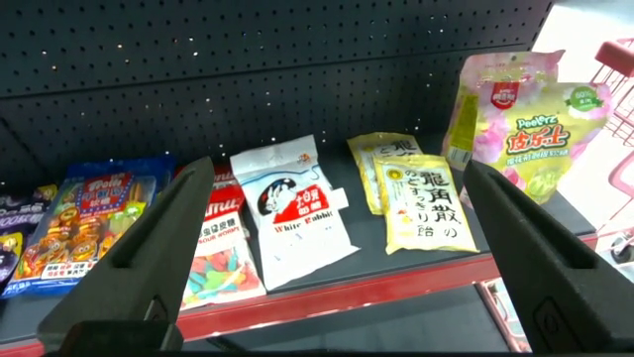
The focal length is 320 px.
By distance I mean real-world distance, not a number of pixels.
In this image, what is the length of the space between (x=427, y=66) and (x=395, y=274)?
37.0cm

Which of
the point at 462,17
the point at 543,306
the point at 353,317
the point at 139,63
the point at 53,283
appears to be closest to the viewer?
the point at 543,306

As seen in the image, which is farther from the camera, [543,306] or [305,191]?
[305,191]

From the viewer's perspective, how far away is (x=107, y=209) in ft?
1.624

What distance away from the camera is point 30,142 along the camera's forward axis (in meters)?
0.525

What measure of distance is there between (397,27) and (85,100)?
19.95 inches

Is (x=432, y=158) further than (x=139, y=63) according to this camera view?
Yes

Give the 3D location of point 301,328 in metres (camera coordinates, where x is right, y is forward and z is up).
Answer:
(-0.039, 0.793, -0.351)

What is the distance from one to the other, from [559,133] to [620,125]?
126mm

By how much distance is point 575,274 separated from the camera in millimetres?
82

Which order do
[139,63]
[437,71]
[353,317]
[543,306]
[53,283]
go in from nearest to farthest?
[543,306] < [53,283] < [139,63] < [437,71] < [353,317]

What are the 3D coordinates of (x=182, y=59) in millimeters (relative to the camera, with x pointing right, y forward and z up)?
(-205, 491, 190)

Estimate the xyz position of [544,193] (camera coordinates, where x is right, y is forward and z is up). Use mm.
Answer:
(352, 502, -14)

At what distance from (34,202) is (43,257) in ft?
0.494

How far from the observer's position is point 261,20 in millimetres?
477

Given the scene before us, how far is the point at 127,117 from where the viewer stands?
530 mm

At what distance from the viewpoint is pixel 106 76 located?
484 mm

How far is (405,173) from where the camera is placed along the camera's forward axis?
0.553 metres

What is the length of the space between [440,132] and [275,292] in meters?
0.467

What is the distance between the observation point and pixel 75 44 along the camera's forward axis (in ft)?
1.473

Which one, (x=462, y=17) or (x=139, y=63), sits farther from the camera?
(x=462, y=17)

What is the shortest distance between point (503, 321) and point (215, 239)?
0.725 metres

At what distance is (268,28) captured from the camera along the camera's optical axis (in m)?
0.486
